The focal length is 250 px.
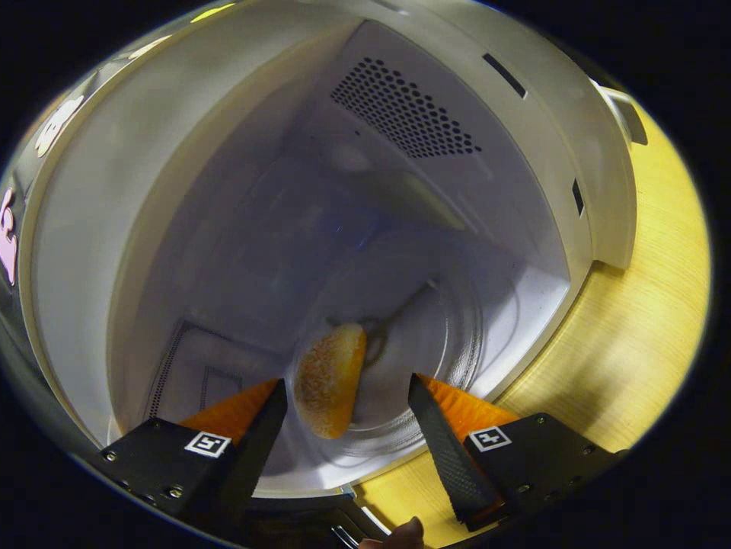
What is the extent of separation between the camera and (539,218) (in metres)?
0.094

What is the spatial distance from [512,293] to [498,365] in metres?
0.058

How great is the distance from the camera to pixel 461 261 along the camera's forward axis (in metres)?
0.202

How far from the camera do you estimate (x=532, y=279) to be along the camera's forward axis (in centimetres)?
14.0

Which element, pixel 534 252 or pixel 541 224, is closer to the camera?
pixel 541 224

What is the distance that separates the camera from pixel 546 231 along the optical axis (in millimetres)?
98

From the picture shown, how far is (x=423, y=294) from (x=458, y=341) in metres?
0.065

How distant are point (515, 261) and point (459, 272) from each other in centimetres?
5.4

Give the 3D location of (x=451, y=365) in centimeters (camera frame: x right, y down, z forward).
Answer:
(6.7, 7.7, 16.4)

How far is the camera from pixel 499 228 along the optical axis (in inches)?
5.28

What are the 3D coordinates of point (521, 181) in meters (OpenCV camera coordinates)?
(0.068, -0.045, 0.081)

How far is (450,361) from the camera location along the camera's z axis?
0.167 meters

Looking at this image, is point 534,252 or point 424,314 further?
point 424,314

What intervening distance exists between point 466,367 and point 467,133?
162 mm

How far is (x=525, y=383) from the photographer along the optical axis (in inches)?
5.56

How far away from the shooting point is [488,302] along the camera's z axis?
0.539 feet

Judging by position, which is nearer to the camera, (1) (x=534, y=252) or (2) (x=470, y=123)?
(2) (x=470, y=123)
